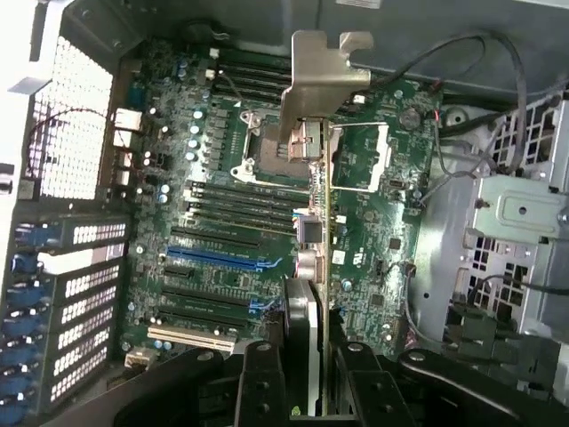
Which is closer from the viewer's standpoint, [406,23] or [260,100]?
[406,23]

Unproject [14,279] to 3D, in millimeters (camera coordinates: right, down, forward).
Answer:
(-180, 41, 231)

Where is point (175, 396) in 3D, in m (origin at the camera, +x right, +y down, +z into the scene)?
(-0.027, 0.045, 0.088)

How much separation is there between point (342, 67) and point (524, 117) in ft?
0.759

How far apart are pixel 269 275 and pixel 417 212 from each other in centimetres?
16.0

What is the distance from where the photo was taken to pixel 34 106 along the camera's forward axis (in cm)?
20.5

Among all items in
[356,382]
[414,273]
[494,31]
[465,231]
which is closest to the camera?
[356,382]

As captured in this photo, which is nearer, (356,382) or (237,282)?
(356,382)

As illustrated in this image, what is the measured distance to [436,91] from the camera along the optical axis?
1.132 feet

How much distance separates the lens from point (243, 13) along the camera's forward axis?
287 mm

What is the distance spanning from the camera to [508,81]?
12.56 inches

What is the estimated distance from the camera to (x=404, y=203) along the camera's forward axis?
1.138 ft

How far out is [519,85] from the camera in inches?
10.38

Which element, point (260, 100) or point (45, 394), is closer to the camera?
point (45, 394)

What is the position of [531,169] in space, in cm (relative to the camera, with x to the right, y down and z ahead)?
(20.9, -4.1, 29.2)

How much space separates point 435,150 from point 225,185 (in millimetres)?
212

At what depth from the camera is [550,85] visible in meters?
0.313

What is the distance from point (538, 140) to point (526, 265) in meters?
0.107

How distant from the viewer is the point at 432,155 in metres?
0.348

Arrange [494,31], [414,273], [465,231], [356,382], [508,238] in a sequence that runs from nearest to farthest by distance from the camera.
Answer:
1. [356,382]
2. [494,31]
3. [508,238]
4. [414,273]
5. [465,231]

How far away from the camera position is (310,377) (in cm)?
12.3

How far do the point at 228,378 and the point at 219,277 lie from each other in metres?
0.257

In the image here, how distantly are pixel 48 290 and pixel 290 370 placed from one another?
20.7 centimetres
